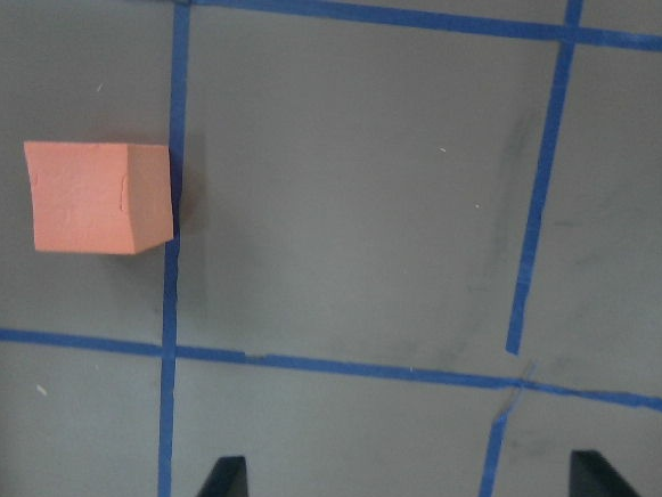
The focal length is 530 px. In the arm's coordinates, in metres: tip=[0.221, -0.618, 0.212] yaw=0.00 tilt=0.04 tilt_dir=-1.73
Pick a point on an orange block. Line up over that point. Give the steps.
Orange block: pixel (101, 194)
Where the gripper would land: (387, 313)
Offset right in the picture ≈ -0.158 m
Offset up in the picture ≈ 0.086 m
Picture right, in the arm's axes = (cos(yaw), sin(yaw)) = (cos(0.00), sin(0.00)) = (1.000, 0.000)
Picture up, in the arm's axes = (-sin(yaw), cos(yaw)) = (0.000, 1.000)
Move = offset right × picture right + offset up × picture up = -0.158 × (1.000, 0.000) + 0.086 × (0.000, 1.000) = (-0.158, 0.086) m
Goal = tip + move = (0.221, -0.618) + (-0.158, 0.086) = (0.063, -0.532) m
Distance to move = √((-0.158)² + 0.086²) = 0.180 m
Lined up already (within 0.02 m)? 0.180 ≥ 0.02, so no
